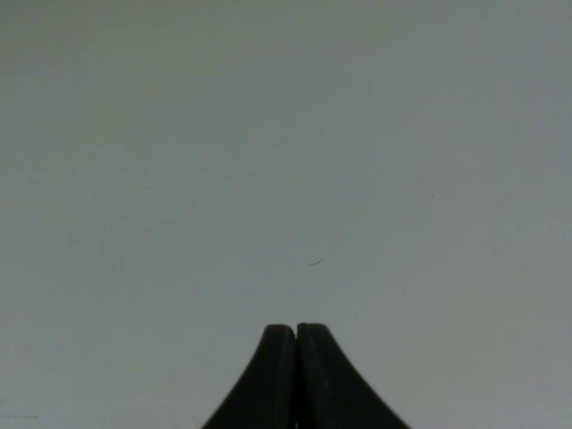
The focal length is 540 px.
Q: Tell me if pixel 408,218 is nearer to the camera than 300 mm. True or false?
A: false
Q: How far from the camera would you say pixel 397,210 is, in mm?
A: 377 mm, roughly.
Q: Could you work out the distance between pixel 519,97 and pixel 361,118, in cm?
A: I get 11.0 cm.
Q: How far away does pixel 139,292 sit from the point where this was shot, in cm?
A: I'd estimate 37.9 cm.
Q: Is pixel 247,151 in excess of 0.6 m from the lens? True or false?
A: false
